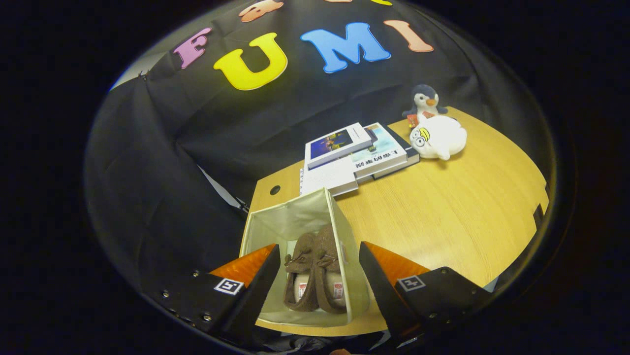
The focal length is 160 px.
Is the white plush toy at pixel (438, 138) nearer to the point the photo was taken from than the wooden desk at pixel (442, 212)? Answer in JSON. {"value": false}
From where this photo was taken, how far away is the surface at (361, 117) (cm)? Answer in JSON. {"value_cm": 71.8}
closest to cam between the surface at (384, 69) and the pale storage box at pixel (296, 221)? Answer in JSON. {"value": "pale storage box at pixel (296, 221)"}
